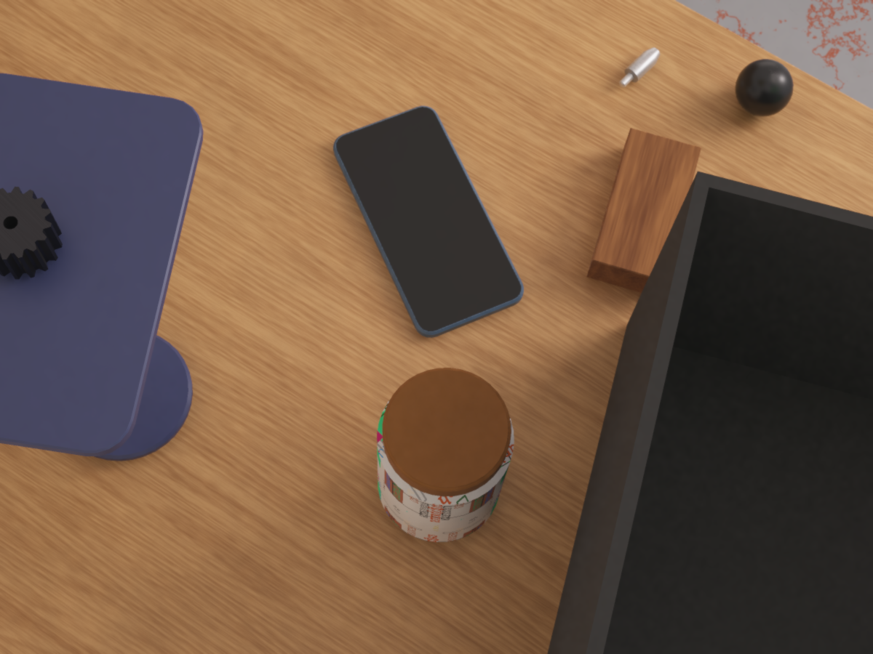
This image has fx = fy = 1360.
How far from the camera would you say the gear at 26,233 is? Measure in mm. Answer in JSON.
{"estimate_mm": 641}
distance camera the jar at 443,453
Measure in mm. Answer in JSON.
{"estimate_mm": 740}
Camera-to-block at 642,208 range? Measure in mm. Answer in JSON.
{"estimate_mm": 903}
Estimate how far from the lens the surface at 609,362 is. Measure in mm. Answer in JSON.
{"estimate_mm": 893}
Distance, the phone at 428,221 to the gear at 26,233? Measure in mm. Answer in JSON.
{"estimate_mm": 334}
